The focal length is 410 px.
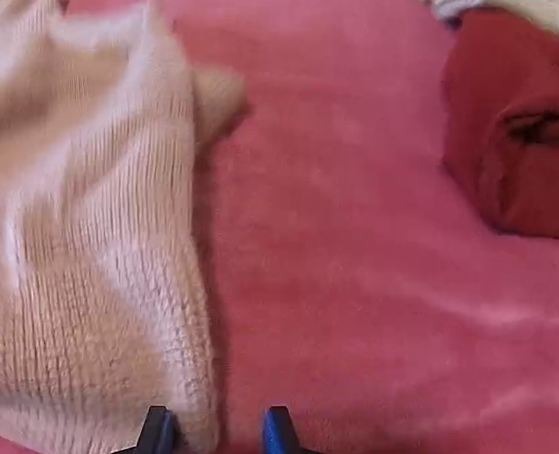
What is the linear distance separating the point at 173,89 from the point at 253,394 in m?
0.119

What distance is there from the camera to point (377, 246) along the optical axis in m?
0.143

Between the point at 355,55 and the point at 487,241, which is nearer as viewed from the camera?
the point at 487,241

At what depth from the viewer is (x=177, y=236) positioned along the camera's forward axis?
0.378 ft

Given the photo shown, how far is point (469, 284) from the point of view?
5.51 inches

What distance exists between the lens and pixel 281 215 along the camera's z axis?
14.6cm

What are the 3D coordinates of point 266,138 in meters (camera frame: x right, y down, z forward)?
(-0.005, -0.038, 0.170)

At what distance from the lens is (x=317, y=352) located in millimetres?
117

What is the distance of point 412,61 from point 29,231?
23.3 cm

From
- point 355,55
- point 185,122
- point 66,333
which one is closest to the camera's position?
point 66,333

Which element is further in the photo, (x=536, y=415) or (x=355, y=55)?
(x=355, y=55)

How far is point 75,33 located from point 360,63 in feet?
0.536

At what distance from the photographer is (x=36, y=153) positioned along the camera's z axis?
5.37 inches

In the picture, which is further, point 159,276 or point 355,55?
point 355,55

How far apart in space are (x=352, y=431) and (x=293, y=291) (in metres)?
0.047

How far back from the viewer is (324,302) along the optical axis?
127 mm

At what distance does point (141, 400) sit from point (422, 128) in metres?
0.175

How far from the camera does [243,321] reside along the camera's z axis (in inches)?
4.72

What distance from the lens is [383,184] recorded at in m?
0.163

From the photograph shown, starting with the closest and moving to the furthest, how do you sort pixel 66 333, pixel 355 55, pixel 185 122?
pixel 66 333 < pixel 185 122 < pixel 355 55

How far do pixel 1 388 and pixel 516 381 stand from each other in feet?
0.546

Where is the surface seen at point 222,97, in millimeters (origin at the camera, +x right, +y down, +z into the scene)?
(-23, -58, 172)

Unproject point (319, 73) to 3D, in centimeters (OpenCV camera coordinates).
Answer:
(2.3, -8.4, 20.9)
